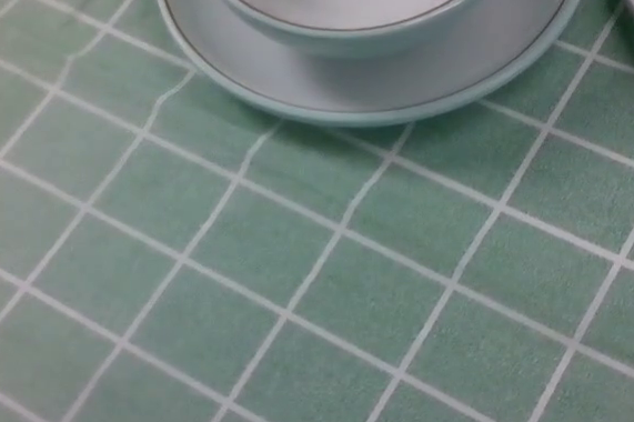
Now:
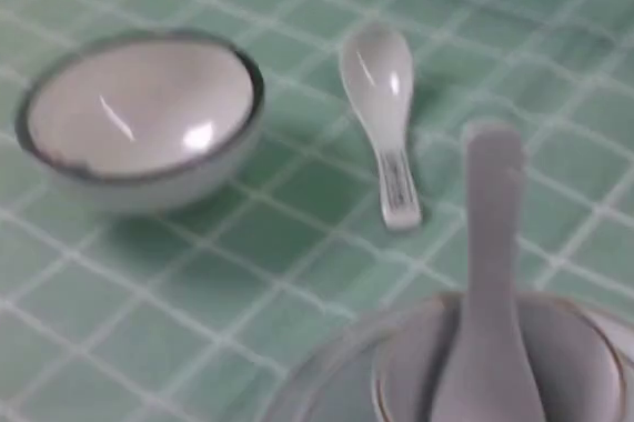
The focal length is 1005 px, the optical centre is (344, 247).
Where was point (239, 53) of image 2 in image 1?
out of view
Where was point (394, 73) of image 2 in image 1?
out of view
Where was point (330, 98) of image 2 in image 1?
out of view
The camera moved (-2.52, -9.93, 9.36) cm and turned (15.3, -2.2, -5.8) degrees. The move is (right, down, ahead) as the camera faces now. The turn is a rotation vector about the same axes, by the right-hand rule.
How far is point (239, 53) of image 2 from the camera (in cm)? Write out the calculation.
Same point in image 1: out of view, so can't triangulate
Estimated depth ≈ 48.4 cm
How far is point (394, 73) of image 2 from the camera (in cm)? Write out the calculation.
Same point in image 1: out of view, so can't triangulate
Estimated depth ≈ 52.0 cm
